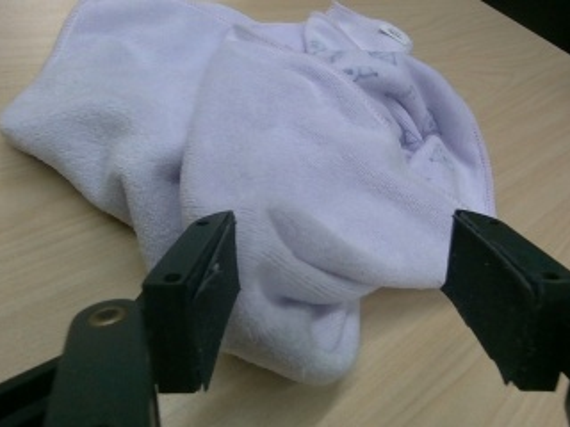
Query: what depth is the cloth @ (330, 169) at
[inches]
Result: 6.5 in
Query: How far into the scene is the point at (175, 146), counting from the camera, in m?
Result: 0.168 m
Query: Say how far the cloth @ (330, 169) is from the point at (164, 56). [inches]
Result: 4.7 in
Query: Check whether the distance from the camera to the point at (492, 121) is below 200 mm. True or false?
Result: false
